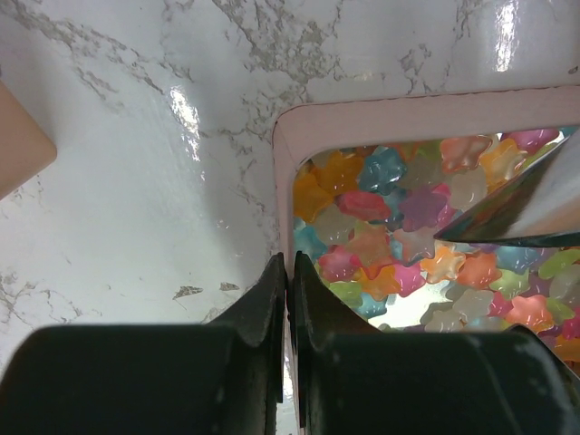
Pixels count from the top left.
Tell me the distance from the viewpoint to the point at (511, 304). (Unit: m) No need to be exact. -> 0.19 m
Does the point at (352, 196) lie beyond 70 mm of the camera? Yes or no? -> Yes
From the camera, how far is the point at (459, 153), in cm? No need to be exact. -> 15 cm
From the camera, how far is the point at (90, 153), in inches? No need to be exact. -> 5 in
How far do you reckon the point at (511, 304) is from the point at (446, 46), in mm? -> 139 mm
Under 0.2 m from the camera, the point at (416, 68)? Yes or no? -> Yes
